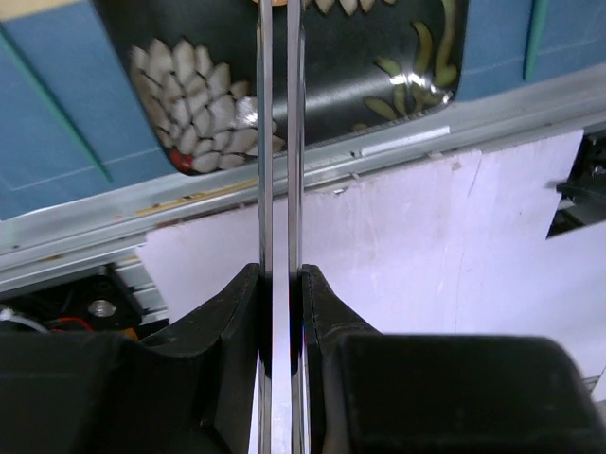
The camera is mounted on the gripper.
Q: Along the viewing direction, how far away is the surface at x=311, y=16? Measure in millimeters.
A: 213 millimeters.
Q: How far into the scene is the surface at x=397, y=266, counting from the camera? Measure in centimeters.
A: 35.9 centimeters.
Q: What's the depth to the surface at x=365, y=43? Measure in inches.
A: 8.8 inches.
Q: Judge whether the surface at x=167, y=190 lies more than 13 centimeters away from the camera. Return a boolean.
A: True
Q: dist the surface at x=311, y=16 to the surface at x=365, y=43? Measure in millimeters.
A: 37 millimeters.
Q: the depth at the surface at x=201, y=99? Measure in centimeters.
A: 22.2 centimeters.
